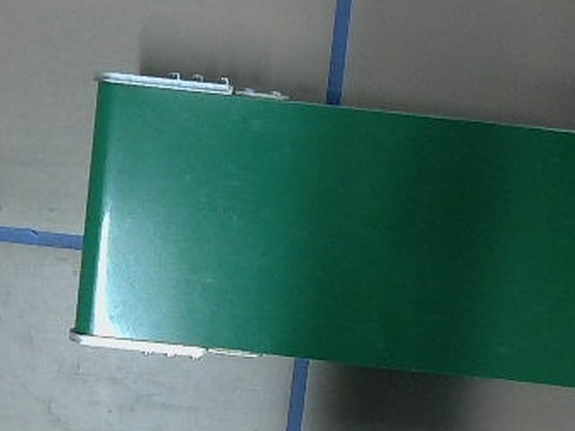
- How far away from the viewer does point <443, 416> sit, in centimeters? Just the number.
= 53.8
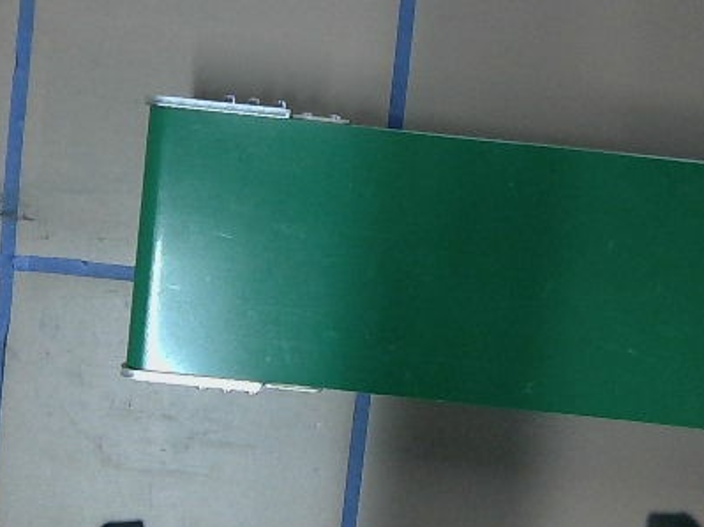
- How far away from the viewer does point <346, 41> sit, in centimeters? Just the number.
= 51.7
